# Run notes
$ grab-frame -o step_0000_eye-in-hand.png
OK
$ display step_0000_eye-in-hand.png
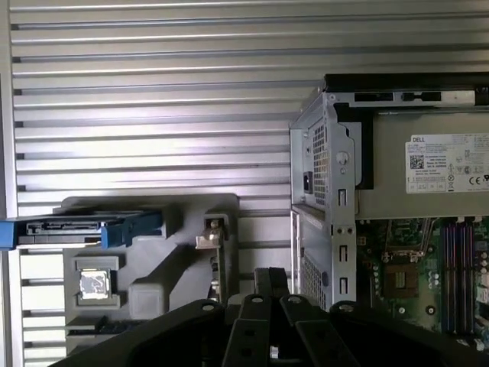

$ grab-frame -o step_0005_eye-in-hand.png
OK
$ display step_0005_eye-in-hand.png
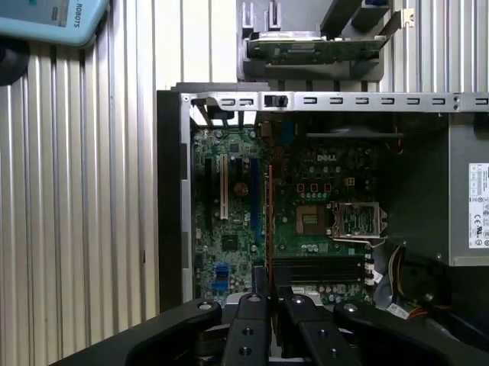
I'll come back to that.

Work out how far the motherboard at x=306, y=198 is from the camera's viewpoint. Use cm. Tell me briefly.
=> Approximately 41.1 centimetres.
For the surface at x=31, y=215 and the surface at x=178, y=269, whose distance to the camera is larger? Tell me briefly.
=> Probably the surface at x=31, y=215.
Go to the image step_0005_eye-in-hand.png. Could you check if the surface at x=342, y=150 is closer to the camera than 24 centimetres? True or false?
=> false
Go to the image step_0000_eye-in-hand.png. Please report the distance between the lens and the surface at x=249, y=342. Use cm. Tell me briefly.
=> It's 8.7 centimetres away.
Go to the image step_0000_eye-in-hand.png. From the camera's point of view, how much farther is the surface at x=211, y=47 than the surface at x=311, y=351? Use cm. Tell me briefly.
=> About 28.8 centimetres further away.
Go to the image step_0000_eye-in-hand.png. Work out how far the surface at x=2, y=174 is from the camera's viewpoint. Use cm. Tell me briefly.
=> Approximately 38.0 centimetres.
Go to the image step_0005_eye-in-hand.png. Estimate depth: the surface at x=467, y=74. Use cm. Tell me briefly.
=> 42.7 centimetres or so.
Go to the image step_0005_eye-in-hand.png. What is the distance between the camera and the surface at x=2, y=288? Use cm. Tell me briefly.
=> I'd say 42.7 centimetres.
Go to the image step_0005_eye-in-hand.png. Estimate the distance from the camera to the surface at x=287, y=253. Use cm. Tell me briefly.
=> Its depth is about 41.2 centimetres.
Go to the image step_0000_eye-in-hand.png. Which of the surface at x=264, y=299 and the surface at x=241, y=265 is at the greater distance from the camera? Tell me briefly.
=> The more distant is the surface at x=241, y=265.
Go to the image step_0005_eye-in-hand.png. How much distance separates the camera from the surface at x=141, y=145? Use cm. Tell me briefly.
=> 42.1 centimetres or so.
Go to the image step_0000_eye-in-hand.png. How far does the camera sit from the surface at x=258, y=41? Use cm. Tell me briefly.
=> It's 36.9 centimetres away.
